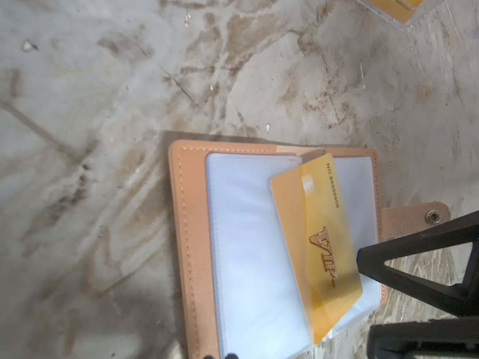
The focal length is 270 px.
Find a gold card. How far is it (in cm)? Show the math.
Position in the image: (305, 189)
Edge pixels: (300, 166), (341, 318)
Size in pixels = sqrt((341 - 300)**2 + (318 - 166)**2) = 157 px
Real size ~ 8.5 cm
Distance = focal length * real size / size in pixels = 270 * 8.5 / 157 = 14.6 cm
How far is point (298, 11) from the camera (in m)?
0.158
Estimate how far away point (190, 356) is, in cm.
10.8
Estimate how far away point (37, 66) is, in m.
0.086
